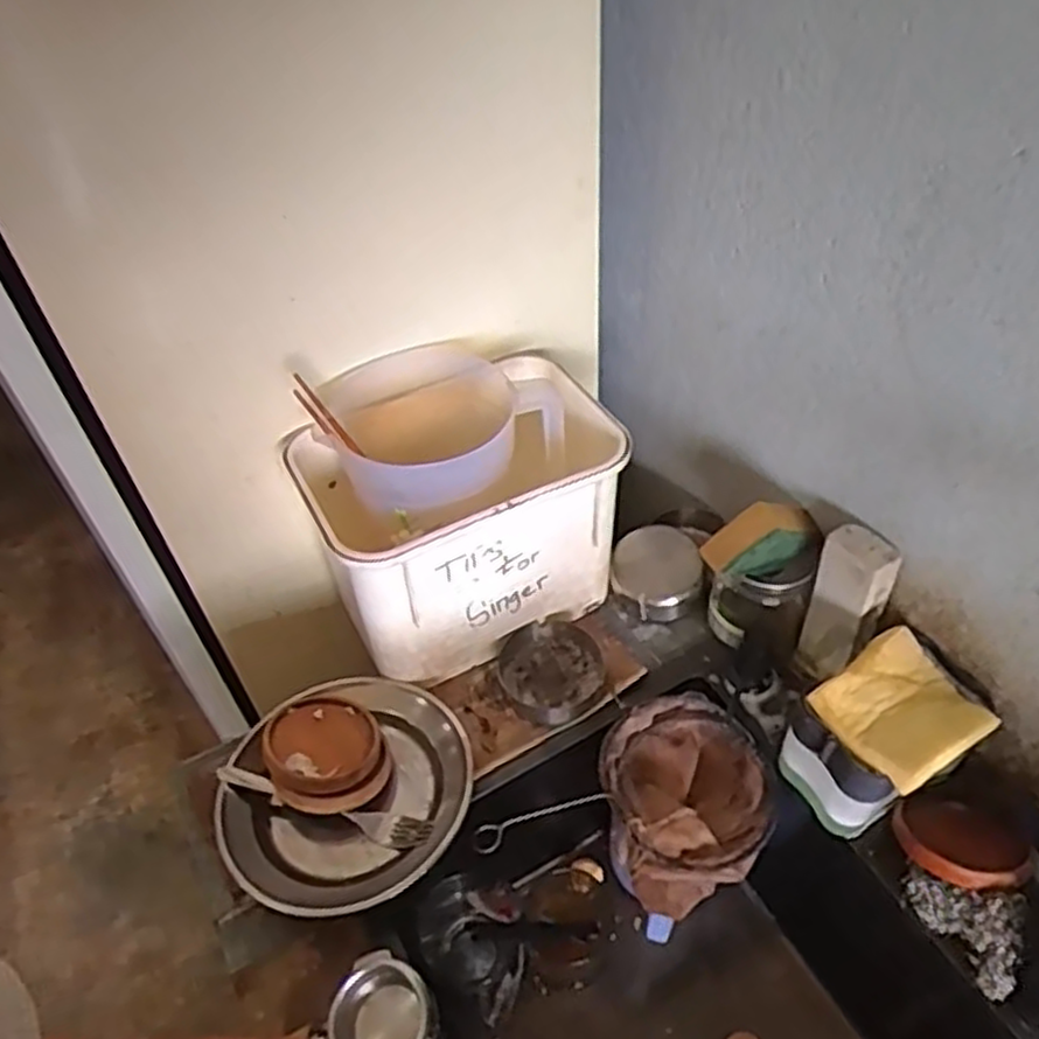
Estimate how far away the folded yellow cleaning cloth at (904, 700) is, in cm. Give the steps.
Edges: (853, 660), (955, 761)
True size ≈ 10.9 cm
Apparent size = √((955 − 853)² + (761 − 660)²) = 144 px
Focal length ≈ 830 px
Depth = focal length × true size ÷ apparent size = 830 × 10.9 ÷ 144 = 62.8 cm
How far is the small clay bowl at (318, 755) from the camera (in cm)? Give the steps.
Edges: (262, 757), (389, 758)
True size ≈ 10.9 cm
Apparent size = √((389 − 262)² + (758 − 757)²) = 127 px
Depth = focal length × true size ÷ apparent size = 830 × 10.9 ÷ 127 = 71.2 cm
